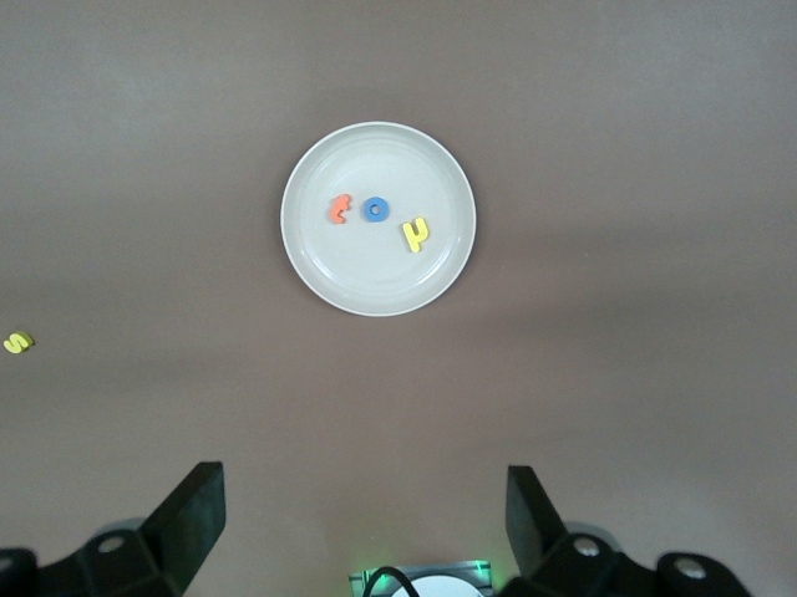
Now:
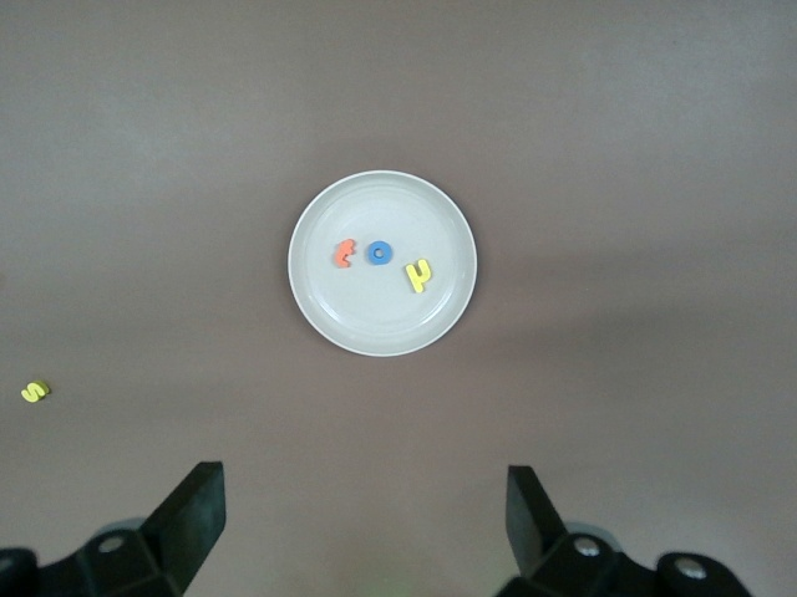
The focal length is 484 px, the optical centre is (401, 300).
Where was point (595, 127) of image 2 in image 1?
[605, 84]
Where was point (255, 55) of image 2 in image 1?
out of view
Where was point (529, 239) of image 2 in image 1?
[531, 200]
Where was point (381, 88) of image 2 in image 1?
[382, 33]
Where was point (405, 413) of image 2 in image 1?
[397, 374]
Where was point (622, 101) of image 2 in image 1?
[634, 57]
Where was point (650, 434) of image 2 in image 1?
[641, 402]
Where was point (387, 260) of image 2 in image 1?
[384, 217]
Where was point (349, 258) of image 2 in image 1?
[344, 213]
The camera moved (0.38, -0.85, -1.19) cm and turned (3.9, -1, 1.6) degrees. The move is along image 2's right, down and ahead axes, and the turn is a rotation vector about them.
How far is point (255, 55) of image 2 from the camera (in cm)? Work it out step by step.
In image 1: out of view, so can't triangulate
Depth by eye ≈ 47.4 cm
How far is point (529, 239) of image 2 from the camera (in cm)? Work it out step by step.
In image 1: (531, 200)
Lens distortion: small
With the camera's turn undone = (531, 200) rotated by (-3.9, 1, -1.6) degrees = (536, 230)
Disparity in y = 230 − 239 = -9 px, too small to triangulate
Depth by eye ≈ 52.6 cm
